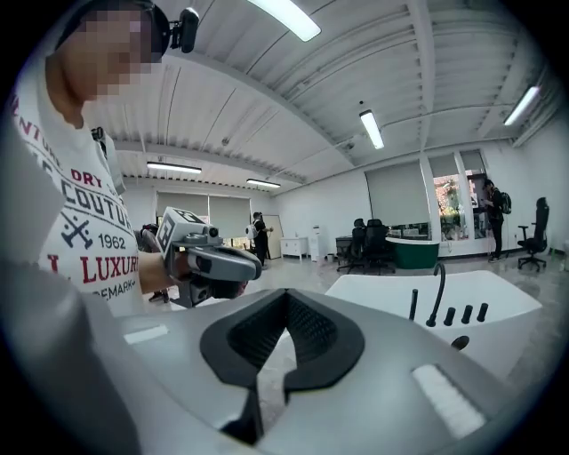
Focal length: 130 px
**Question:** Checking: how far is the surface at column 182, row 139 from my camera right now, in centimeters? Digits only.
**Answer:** 169.2

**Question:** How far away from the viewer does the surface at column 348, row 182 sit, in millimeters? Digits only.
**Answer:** 3573

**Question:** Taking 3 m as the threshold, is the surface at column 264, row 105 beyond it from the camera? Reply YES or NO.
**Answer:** NO

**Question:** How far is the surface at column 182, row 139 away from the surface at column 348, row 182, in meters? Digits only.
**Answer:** 4.017

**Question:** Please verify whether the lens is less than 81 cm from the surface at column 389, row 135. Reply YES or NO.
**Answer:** NO

